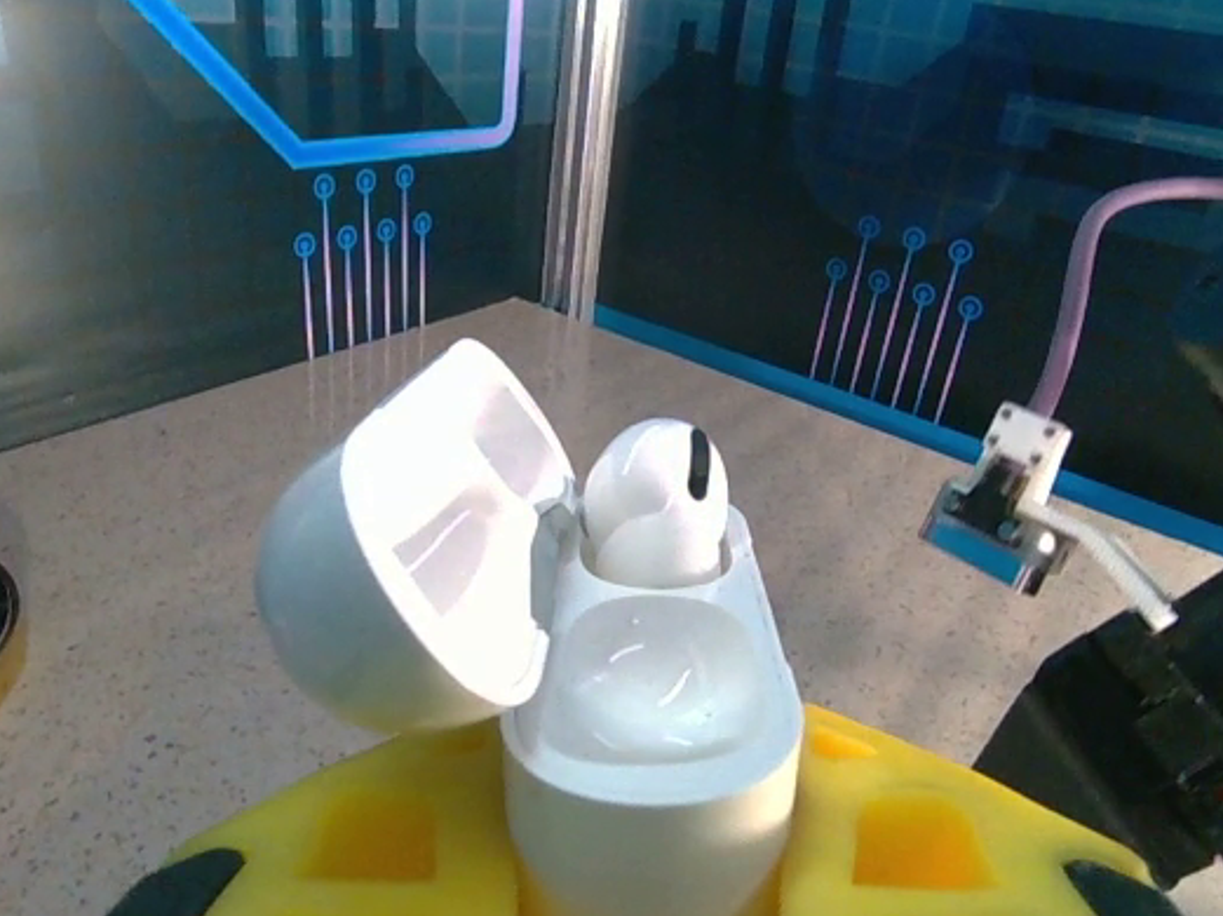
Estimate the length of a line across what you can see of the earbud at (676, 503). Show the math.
Actual size ≈ 1.5 cm
Edge pixels: (583, 503), (728, 503)
Size in pixels = 728 - 583 = 145 px
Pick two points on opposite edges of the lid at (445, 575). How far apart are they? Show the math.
Actual size ≈ 2.1 cm
Edge pixels: (339, 448), (536, 684)
Size in pixels = √((536 - 339)² + (684 - 448)²) = 307 px
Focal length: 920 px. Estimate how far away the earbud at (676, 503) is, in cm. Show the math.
Distance = focal length × actual size / size in pixels = 920 × 1.5 / 145 = 9.5 cm
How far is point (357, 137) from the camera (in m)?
0.647
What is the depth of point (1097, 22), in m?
0.580
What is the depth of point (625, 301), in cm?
86.4
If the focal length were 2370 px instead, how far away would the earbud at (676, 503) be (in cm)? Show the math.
Distance = focal length × actual size / size in pixels = 2370 × 1.5 / 145 = 24.5 cm
